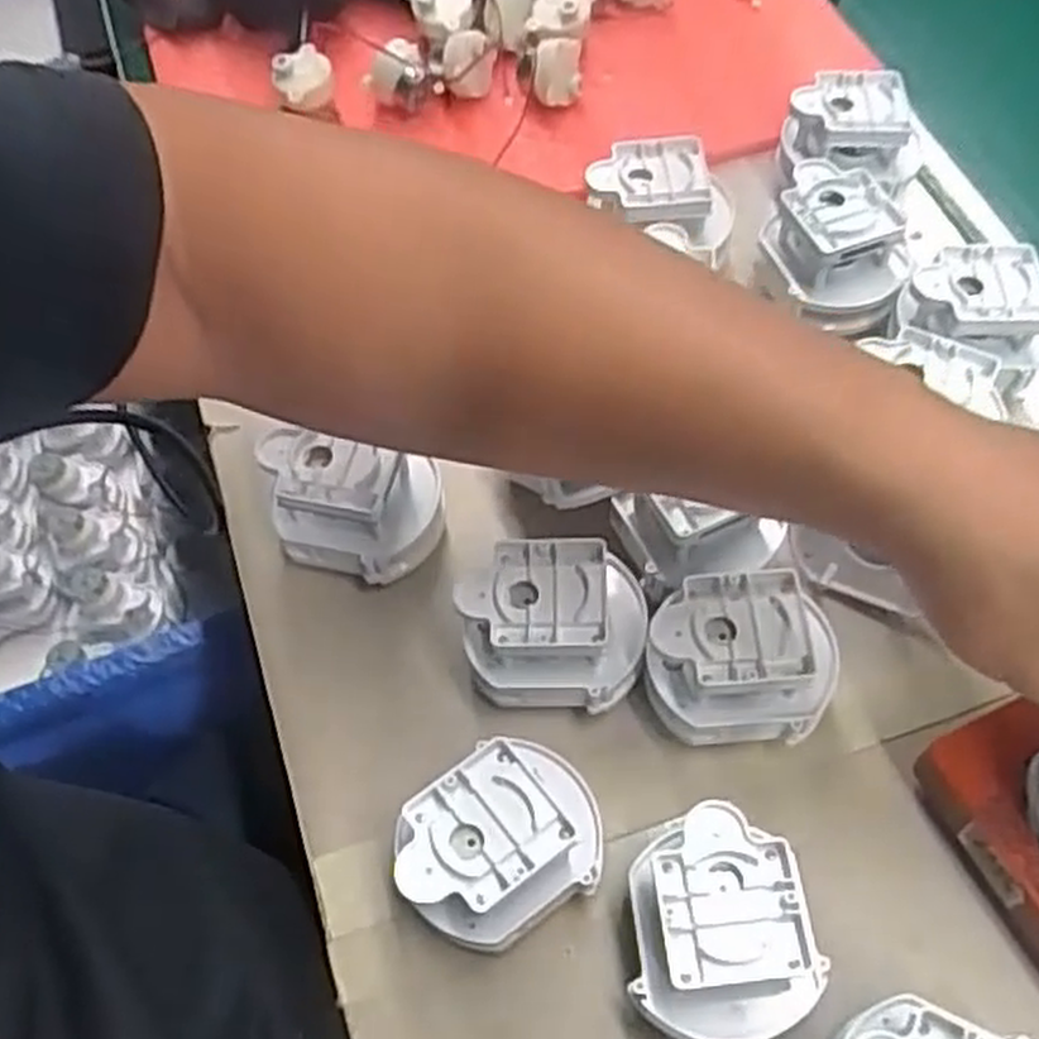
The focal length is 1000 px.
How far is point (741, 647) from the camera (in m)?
0.353
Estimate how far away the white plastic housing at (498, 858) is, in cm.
34.8
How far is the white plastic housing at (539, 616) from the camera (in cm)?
38.6
